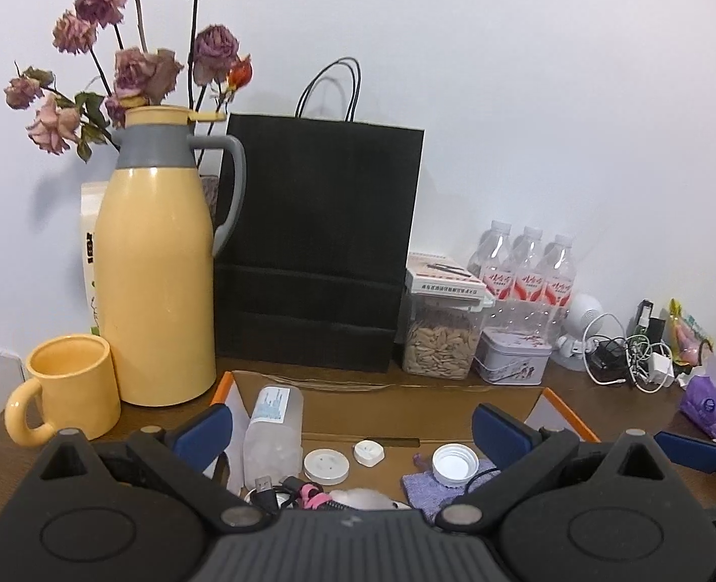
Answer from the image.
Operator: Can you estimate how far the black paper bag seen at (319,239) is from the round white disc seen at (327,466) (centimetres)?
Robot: 28
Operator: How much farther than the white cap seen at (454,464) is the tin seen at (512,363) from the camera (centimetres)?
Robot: 21
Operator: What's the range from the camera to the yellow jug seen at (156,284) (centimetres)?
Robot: 33
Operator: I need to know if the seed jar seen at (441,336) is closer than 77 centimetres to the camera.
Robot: yes
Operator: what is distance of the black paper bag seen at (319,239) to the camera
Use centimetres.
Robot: 48
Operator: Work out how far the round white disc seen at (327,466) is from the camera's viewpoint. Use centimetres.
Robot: 30
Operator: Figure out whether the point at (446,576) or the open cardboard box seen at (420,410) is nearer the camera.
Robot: point at (446,576)
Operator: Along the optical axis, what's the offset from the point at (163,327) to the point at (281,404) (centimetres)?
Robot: -5
